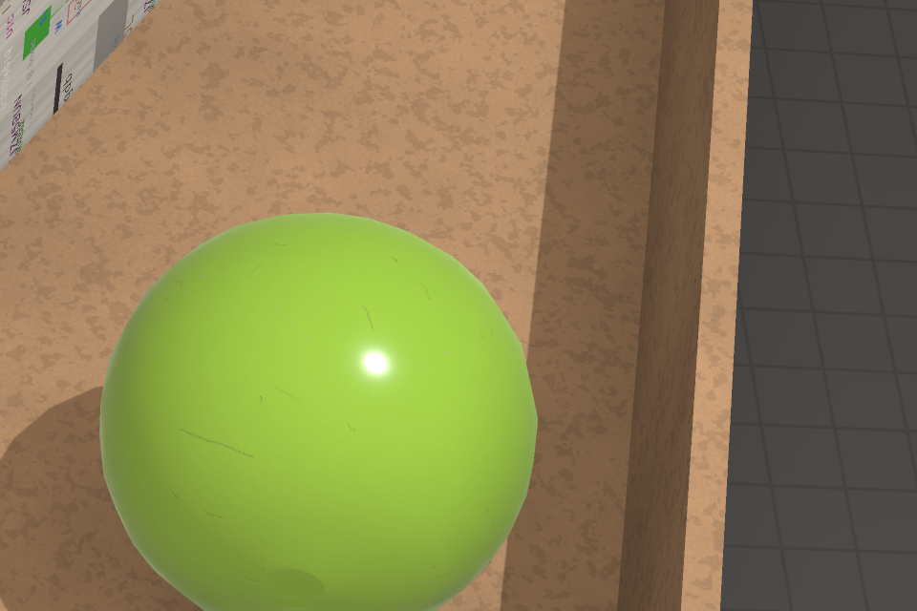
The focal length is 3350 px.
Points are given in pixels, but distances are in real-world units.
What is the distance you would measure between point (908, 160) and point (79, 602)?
0.743ft

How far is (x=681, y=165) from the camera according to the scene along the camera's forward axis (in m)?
0.678

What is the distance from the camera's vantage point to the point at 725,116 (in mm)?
643

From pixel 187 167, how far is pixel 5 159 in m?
0.039

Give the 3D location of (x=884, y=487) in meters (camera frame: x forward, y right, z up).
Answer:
(0.688, 0.087, -0.037)

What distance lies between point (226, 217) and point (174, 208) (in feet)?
0.036

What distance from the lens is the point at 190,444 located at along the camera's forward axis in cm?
58.5

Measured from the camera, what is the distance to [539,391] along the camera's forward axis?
68.5cm

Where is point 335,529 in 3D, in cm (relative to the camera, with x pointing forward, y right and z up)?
(58.4, -2.1, -3.9)

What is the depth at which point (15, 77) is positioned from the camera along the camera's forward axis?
0.682 meters

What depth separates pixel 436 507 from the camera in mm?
588

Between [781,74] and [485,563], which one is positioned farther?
[781,74]

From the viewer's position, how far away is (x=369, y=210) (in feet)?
2.330

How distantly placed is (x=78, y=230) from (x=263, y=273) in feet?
0.366

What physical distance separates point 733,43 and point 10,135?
0.153m

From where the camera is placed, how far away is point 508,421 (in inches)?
23.59

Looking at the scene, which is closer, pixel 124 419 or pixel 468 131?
pixel 124 419

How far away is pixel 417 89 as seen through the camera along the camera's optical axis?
73.6cm

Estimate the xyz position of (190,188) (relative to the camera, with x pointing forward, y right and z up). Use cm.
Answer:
(70.6, -5.6, 2.5)

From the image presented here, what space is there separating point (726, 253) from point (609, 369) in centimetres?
7.8

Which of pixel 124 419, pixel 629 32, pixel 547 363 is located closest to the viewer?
pixel 124 419

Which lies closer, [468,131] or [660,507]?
[660,507]

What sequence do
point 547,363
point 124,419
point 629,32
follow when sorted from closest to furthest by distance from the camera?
1. point 124,419
2. point 547,363
3. point 629,32
